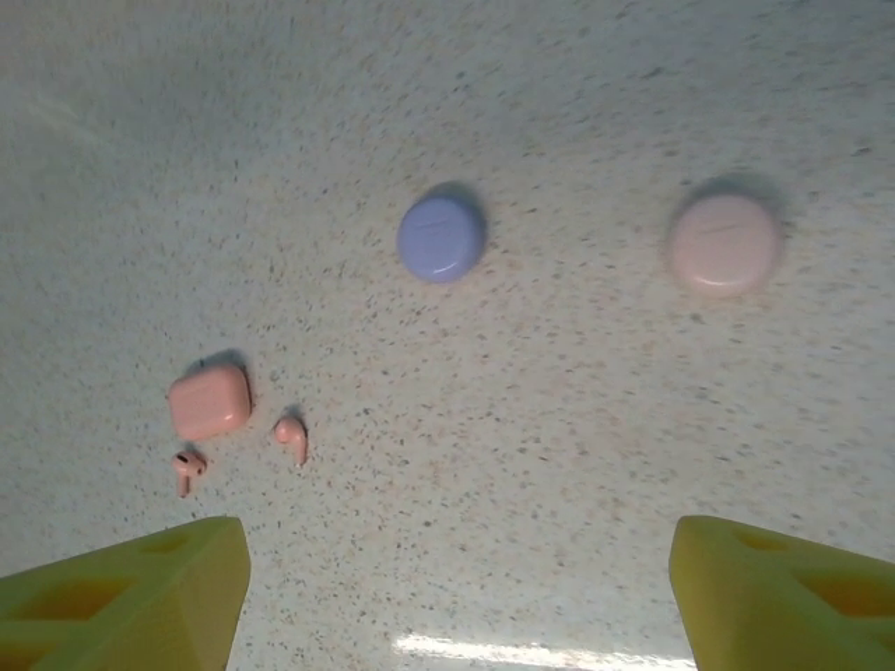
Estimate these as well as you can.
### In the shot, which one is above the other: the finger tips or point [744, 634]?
The finger tips

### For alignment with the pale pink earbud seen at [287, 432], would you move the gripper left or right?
Left

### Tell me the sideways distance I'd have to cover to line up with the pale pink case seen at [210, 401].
15.6 centimetres left

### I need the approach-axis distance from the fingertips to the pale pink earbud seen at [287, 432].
About 20.9 centimetres

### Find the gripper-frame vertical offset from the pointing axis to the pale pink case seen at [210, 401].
11.8 centimetres down

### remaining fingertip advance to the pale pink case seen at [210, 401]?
About 22.8 centimetres

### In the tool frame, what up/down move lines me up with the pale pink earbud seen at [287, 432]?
12.8 centimetres down

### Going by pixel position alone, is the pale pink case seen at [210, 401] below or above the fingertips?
Above

